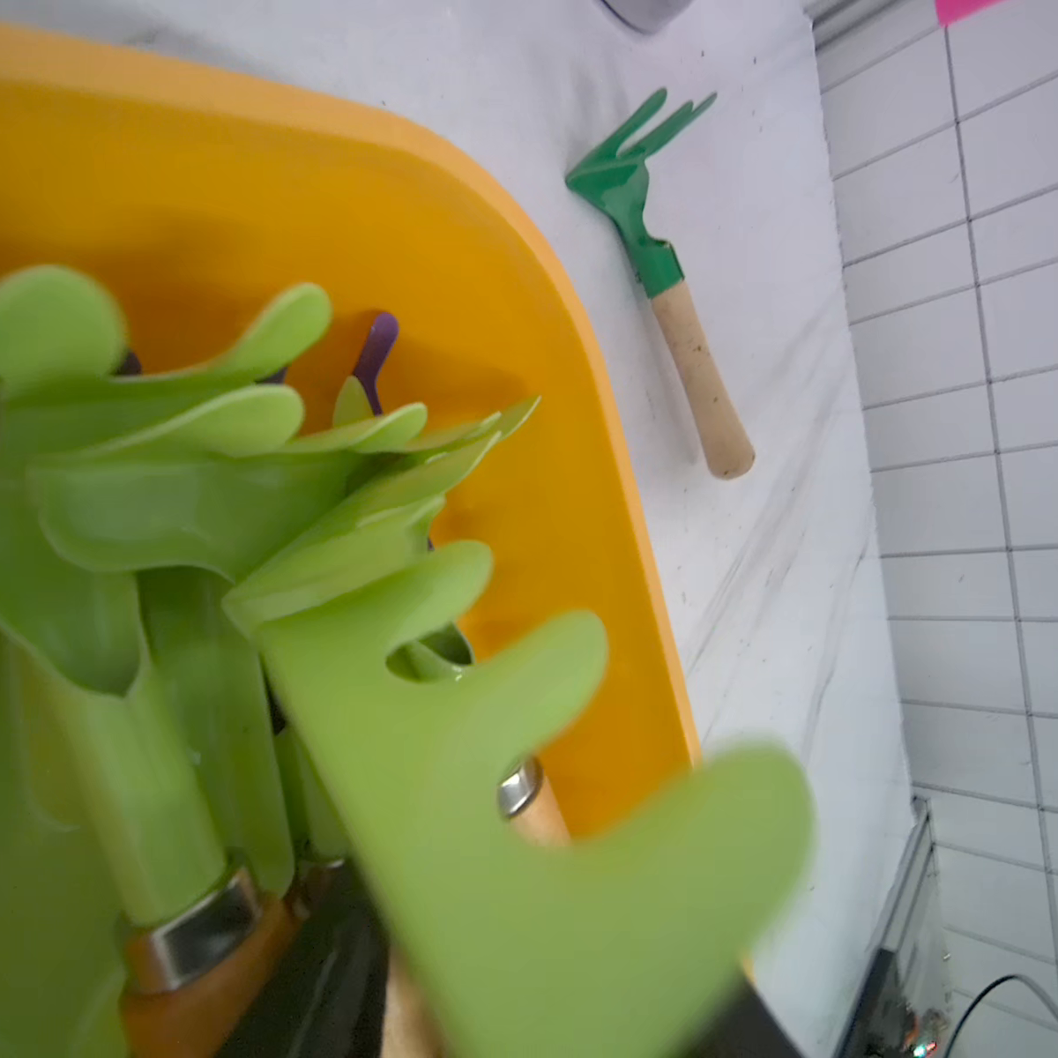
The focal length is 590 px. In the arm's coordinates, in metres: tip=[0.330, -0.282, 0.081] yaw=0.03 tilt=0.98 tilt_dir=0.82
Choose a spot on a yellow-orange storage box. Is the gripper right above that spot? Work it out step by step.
Yellow-orange storage box: pixel (530, 277)
Where the gripper would land: (285, 791)
Offset right in the image ≈ 0.013 m
Offset up in the image ≈ 0.101 m
Image right, in the arm's axes = (cos(yaw), sin(yaw)) = (cos(0.03), sin(0.03)) = (1.000, 0.030)
Image up, in the arm's axes = (-sin(yaw), cos(yaw)) = (-0.030, 1.000)
Move = offset right × image right + offset up × image up = 0.013 × (1.000, 0.030) + 0.101 × (-0.030, 1.000) = (0.010, 0.101) m
New position = tip + move = (0.330, -0.282) + (0.010, 0.101) = (0.340, -0.181) m
Length of the move = √(0.010² + 0.101²) = 0.101 m
Lined up (within 0.02 m)? 0.101 ≥ 0.02, so no
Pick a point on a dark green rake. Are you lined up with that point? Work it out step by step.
Dark green rake: pixel (667, 264)
Where the gripper would land: (285, 791)
Offset right in the image ≈ 0.159 m
Offset up in the image ≈ 0.184 m
Image right, in the arm's axes = (cos(yaw), sin(yaw)) = (cos(0.03), sin(0.03)) = (1.000, 0.030)
Image up, in the arm's axes = (-sin(yaw), cos(yaw)) = (-0.030, 1.000)
Move = offset right × image right + offset up × image up = 0.159 × (1.000, 0.030) + 0.184 × (-0.030, 1.000) = (0.153, 0.189) m
New position = tip + move = (0.330, -0.282) + (0.153, 0.189) = (0.483, -0.093) m
Length of the move = √(0.153² + 0.189²) = 0.243 m
Lined up (within 0.02 m)? 0.243 ≥ 0.02, so no
